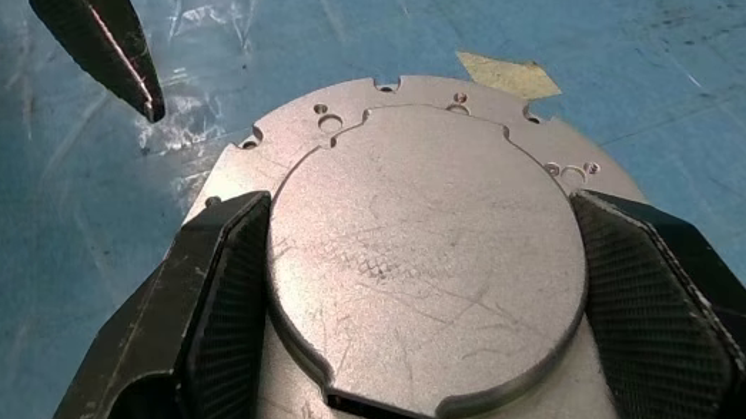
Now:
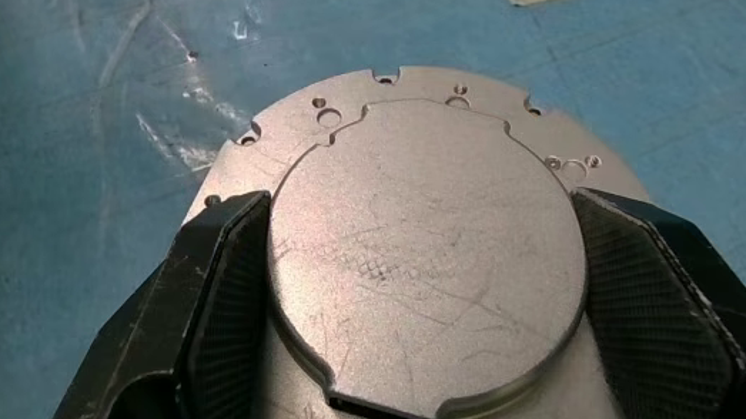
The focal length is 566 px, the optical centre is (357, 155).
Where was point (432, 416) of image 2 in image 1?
moved
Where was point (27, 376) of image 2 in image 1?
out of view
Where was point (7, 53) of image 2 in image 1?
out of view
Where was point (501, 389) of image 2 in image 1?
moved
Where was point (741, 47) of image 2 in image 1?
[734, 159]
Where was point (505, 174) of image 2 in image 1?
moved
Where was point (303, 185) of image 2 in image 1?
moved
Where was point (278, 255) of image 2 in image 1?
moved
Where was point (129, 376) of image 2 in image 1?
on the gripper
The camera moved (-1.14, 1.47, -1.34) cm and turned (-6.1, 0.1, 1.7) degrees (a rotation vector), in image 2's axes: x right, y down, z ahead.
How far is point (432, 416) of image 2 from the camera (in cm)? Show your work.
Same point in image 1: it moved, so can't triangulate
Depth ≈ 7.6 cm
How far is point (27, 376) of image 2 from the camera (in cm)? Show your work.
Same point in image 1: out of view, so can't triangulate
Depth ≈ 12.6 cm
